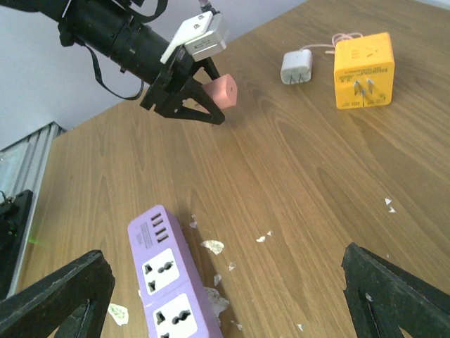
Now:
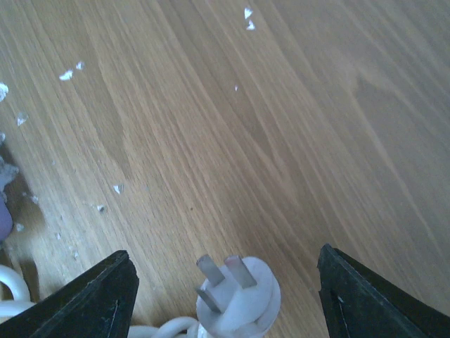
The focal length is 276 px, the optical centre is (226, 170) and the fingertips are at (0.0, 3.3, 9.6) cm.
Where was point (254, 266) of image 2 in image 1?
out of view
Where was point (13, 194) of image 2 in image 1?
[224, 321]
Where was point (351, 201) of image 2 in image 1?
out of view
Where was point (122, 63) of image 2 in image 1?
[299, 233]
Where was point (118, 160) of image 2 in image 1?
[300, 304]
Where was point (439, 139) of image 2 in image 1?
out of view
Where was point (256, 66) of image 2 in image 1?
[401, 238]
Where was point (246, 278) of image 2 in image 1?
out of view
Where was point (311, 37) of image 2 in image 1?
[444, 220]
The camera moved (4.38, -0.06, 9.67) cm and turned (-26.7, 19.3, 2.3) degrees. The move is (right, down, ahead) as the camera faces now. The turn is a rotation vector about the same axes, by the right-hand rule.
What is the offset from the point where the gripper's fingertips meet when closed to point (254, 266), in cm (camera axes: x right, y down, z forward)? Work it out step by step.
Match in image 1: out of view, so can't triangulate
Depth ≈ 10.7 cm
Right of the camera = (x - centre x) * depth / focal length = (254 - 226) * 10.7 / 276 = 1.1 cm
Down from the camera = (y - centre y) * depth / focal length = (266 - 170) * 10.7 / 276 = 3.7 cm
Offset = (right, down, depth) - fingertips = (1.1, 3.7, 10.7) - (0.0, 3.3, 9.6) = (1.1, 0.4, 1.1) cm
Is that point where the fingertips would close? maybe
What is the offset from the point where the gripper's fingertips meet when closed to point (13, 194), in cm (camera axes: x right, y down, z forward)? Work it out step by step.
Match in image 1: (224, 321)
Lens distortion: small
Without the rotation = (224, 321) rotated by (26.7, -19.3, -2.3) degrees = (135, 184)
Disparity in x = 135 - 13 = 122 px
Pixels from centre = 135 - 226 = -91 px
Depth = (focal length * move right - pixels from centre * move ahead) / disparity = (276 * 4.38 - (-91) * 9.67) / 122 = (1208.88 - (-879.97)) / 122 = 2088.85 / 122 = 17.1 cm
Right of the camera ≈ -13.4 cm
Down from the camera ≈ 1.5 cm
Offset = (right, down, depth) - fingertips = (-13.4, 1.5, 17.1) - (0.0, 3.3, 9.6) = (-13.4, -1.8, 7.5) cm
Is that point where the fingertips would close? no
